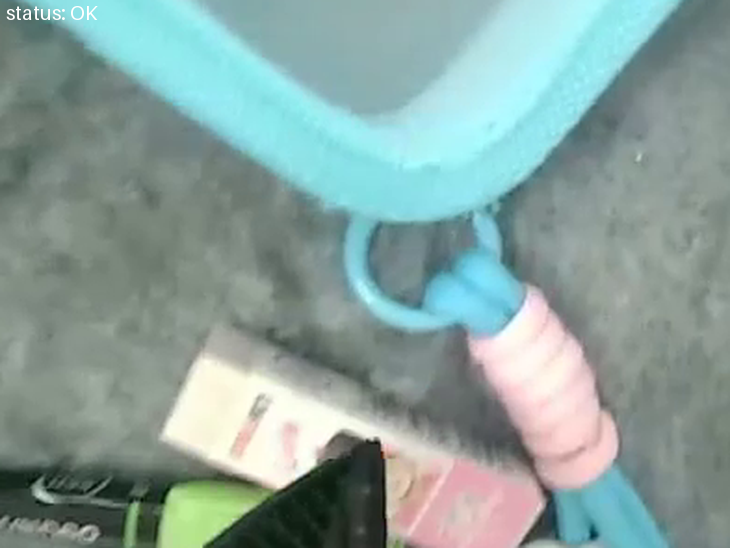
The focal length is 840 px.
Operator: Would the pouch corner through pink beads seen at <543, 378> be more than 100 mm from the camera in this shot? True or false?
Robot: True
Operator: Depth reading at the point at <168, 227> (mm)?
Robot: 138
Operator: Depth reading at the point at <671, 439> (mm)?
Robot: 154
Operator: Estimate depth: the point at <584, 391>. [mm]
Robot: 142
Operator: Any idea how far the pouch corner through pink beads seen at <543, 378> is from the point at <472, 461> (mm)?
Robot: 19
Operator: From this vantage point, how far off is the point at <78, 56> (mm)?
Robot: 131
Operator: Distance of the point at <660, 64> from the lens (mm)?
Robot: 137
